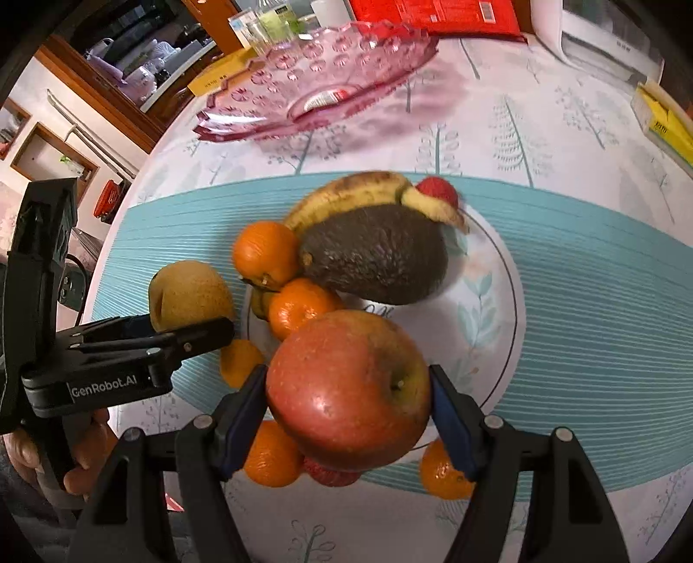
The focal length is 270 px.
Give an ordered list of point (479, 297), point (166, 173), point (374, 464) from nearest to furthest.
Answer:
point (374, 464) < point (479, 297) < point (166, 173)

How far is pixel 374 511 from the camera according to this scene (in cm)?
13.3

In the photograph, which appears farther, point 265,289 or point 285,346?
point 265,289

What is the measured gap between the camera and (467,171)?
7.05 inches

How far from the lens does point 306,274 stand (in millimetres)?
143

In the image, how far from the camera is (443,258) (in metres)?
0.132

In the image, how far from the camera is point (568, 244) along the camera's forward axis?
14.1 centimetres

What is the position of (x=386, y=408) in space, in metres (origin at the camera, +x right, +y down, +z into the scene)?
(0.013, 0.037, 0.082)

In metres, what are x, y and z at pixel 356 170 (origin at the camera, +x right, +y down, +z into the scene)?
(0.007, -0.110, 0.209)

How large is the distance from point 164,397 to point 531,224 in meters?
0.358

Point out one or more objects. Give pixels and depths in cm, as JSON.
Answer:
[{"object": "small orange mandarins", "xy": [264, 256], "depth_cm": 13.4}, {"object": "dark rough avocado", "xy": [377, 256], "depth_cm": 12.4}, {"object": "spotted yellow banana", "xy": [346, 195], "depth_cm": 16.1}, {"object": "large red-yellow apple", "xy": [346, 402], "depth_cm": 8.0}, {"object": "white round plate", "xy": [484, 312], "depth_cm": 15.0}]

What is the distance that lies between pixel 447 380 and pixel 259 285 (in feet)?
0.352

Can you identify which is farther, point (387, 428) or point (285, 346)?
point (285, 346)

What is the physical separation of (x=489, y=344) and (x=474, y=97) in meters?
0.256

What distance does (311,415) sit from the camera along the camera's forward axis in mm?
81

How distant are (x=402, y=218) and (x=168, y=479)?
32.4 centimetres

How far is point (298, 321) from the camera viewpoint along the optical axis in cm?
14.5

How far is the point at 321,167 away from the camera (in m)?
0.221
